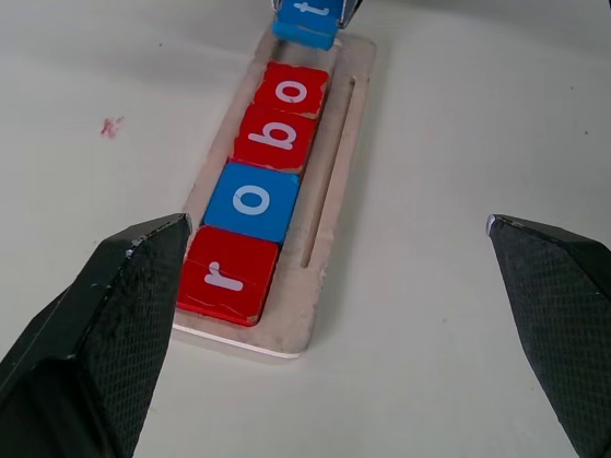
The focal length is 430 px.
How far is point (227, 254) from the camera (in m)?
0.15
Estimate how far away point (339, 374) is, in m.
0.15
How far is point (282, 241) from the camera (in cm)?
16.0
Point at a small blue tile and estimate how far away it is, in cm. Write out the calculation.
Position in the image: (251, 201)
Edges: (215, 190), (292, 210)
Apparent size = √((292 − 215)² + (210 − 190)²) = 80 px
Physical size ≈ 3.1 cm
Depth = focal length × physical size ÷ apparent size = 430 × 3.1 ÷ 80 = 16.7 cm
